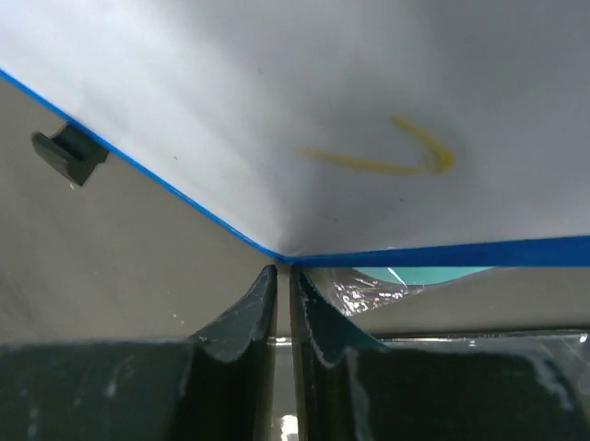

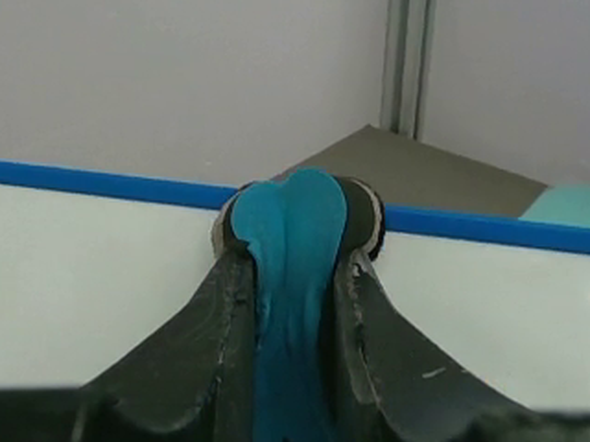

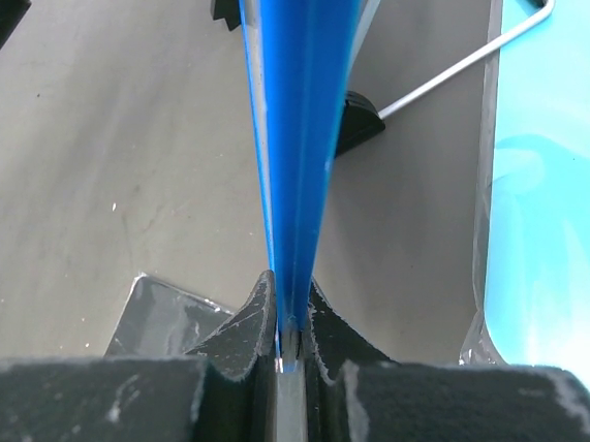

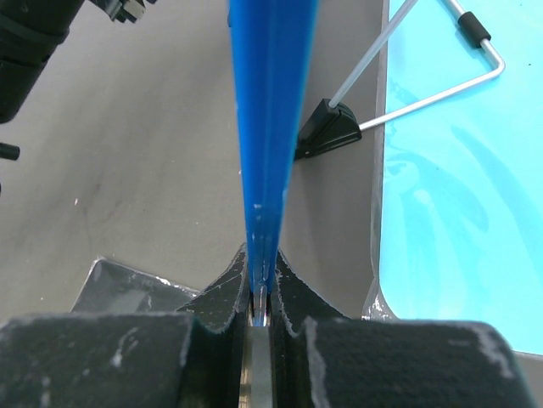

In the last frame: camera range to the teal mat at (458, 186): 20.6 centimetres.
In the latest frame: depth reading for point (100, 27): 40.3 centimetres.
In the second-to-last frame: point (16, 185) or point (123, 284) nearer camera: Point (123, 284).
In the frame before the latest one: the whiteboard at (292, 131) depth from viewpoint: 5.5 centimetres.
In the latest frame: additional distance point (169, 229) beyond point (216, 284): 16.5 centimetres.
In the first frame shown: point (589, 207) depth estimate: 10.1 centimetres.
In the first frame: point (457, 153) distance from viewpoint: 10.6 centimetres.
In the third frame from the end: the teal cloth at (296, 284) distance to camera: 13.0 centimetres.
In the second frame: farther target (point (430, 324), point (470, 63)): Point (470, 63).
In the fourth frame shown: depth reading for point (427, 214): 20.6 centimetres.
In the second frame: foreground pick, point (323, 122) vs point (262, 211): Point (262, 211).
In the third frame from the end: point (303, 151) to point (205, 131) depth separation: 10.0 centimetres.
